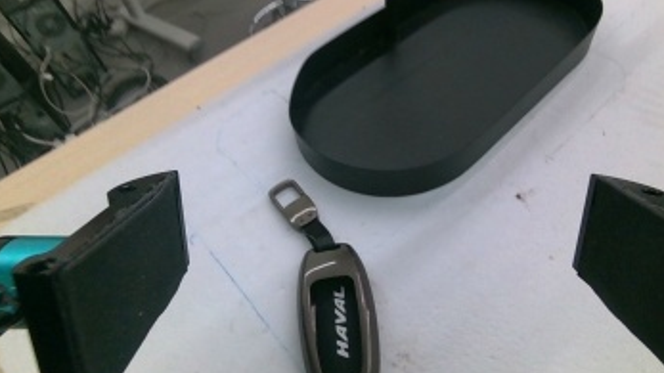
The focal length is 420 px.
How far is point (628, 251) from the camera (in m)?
0.08
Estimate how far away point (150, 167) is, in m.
0.33
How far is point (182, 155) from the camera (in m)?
0.33
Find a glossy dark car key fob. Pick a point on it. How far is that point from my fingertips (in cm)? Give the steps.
Where the fingertips would meet: pixel (374, 194), depth ≈ 11.4 cm
Glossy dark car key fob: pixel (337, 307), depth ≈ 22.4 cm
Ahead = object depth - fingertip depth = 22.4 - 11.4 = 11.0 cm
Right of the fingertips ≈ -1.0 cm
Down from the fingertips ≈ 6.8 cm
Distance = √(ahead² + right² + down²) = √(11.0² + (-1.0)² + 6.8²) = 13.0 cm
